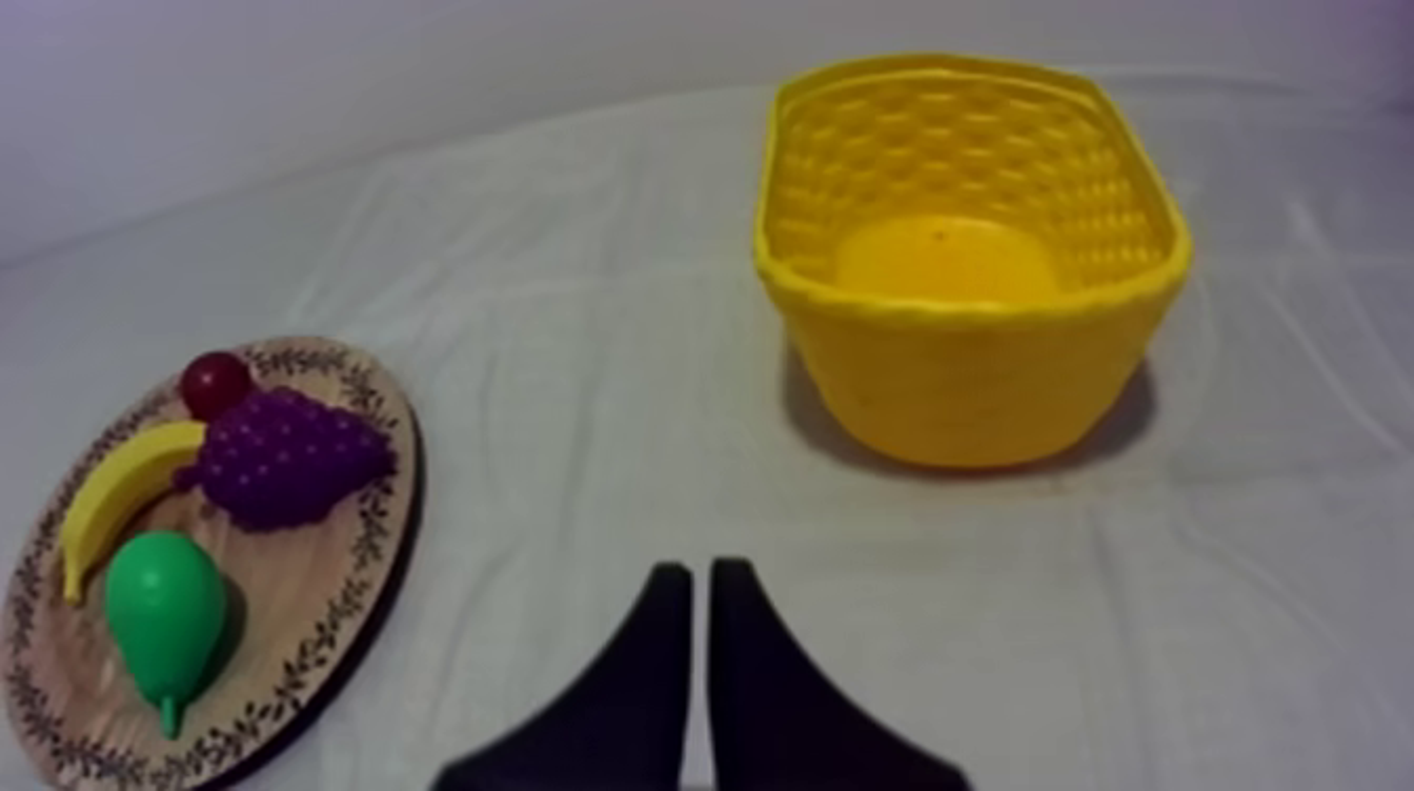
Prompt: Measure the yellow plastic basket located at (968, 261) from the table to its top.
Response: About 4.1 inches

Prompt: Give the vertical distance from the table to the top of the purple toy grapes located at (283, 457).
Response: About 2.0 inches

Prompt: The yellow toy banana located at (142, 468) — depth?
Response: About 14.7 inches

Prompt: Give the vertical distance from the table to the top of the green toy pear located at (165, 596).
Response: About 2.2 inches

